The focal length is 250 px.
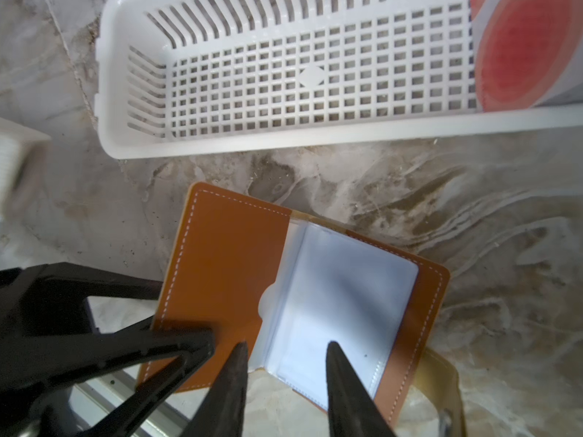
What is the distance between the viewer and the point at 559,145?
129 millimetres

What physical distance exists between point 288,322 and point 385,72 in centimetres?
15.5

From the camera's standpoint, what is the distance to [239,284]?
0.130 metres

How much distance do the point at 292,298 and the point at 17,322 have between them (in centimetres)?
12.6

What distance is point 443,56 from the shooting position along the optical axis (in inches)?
5.48

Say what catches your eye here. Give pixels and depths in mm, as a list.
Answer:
- half-round notch [264, 303]: 144 mm
- credit cards [225, 266]: 122 mm
- top sleeve [344, 295]: 142 mm

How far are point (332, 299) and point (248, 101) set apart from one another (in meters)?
0.137

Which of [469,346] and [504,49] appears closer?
[504,49]

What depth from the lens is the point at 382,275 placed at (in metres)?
0.135

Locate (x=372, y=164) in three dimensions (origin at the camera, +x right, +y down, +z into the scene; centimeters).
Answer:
(5.0, -3.1, 15.3)

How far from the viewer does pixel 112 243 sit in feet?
0.684

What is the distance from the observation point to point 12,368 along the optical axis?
7.8cm

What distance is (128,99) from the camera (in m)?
0.172

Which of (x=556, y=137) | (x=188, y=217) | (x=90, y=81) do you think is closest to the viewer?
(x=188, y=217)

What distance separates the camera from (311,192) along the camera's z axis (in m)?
0.163

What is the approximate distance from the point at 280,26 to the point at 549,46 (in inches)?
5.57

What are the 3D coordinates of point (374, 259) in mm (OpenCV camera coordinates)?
(46, 21, 137)

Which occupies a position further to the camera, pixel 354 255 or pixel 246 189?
pixel 246 189
